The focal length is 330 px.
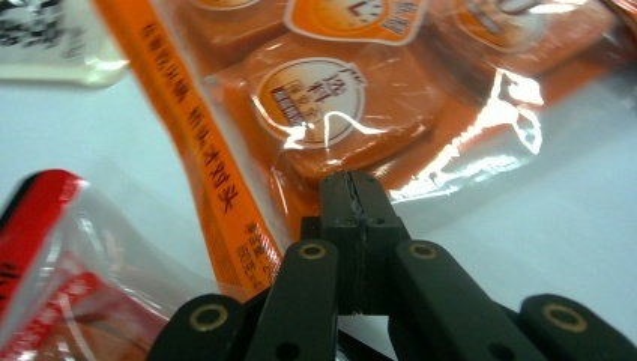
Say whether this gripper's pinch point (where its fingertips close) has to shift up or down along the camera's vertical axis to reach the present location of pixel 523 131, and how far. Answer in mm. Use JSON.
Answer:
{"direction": "up", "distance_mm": 25}

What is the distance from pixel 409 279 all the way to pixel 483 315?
0.014 meters

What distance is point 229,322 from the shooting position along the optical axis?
0.177ft

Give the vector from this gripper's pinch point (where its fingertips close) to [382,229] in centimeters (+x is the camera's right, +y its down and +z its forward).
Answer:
(0.6, 0.5, -3.5)

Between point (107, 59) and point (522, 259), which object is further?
point (107, 59)

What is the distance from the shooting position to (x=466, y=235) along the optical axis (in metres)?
0.116

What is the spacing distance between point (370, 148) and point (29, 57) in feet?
0.533

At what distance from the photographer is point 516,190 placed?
4.51 inches

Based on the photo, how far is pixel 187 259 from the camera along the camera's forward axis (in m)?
0.119

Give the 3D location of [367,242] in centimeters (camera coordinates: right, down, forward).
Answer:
(1.2, 1.5, 7.7)

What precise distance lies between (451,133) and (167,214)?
111 mm

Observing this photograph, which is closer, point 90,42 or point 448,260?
point 448,260

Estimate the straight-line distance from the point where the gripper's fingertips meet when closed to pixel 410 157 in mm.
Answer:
28

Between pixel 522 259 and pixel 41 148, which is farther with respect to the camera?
pixel 41 148

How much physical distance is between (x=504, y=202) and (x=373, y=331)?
6.3 centimetres

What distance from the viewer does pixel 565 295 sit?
108 millimetres

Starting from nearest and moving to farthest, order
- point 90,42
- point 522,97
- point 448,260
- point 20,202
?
point 448,260, point 20,202, point 522,97, point 90,42

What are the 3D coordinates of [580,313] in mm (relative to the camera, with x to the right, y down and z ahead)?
(44, 22, 55)

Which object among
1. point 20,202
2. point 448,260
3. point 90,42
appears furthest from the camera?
point 90,42

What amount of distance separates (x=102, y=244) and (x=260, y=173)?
0.068m

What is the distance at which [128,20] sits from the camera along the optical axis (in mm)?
152

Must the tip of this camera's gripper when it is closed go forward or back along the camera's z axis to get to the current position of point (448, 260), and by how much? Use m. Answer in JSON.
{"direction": "back", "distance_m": 0.045}

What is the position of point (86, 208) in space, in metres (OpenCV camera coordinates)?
(-0.091, 0.011, 0.127)

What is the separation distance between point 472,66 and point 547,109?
39 millimetres

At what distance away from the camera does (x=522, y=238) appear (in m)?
0.119

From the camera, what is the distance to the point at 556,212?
0.398 ft

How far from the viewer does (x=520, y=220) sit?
122 mm
